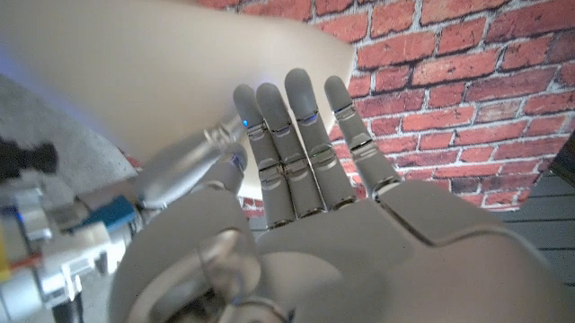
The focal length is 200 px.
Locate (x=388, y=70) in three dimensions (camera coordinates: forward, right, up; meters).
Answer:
(0.533, 0.283, 0.237)

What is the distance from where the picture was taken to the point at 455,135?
1.978ft

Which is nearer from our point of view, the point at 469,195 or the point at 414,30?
the point at 414,30

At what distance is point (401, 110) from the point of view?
1.912 ft

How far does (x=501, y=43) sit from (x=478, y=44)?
51 mm

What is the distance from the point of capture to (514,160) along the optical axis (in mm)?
630

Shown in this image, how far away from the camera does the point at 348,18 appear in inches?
19.14

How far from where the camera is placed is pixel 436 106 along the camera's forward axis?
0.566m

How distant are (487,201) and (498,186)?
2.58 inches

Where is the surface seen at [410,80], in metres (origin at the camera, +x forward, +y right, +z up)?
(0.540, 0.345, 0.215)

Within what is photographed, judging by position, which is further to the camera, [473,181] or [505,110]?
[473,181]

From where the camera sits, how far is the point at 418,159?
0.661 m

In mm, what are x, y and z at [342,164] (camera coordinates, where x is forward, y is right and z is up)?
(688, 207, 6)

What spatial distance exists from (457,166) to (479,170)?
2.92 inches

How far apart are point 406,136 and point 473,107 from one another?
0.175 meters

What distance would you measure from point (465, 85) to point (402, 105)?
0.512 feet

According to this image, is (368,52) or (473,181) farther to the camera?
(473,181)

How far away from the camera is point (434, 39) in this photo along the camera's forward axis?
493 millimetres

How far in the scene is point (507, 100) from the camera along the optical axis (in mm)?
539

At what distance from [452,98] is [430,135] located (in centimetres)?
10.8

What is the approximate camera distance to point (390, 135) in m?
0.624
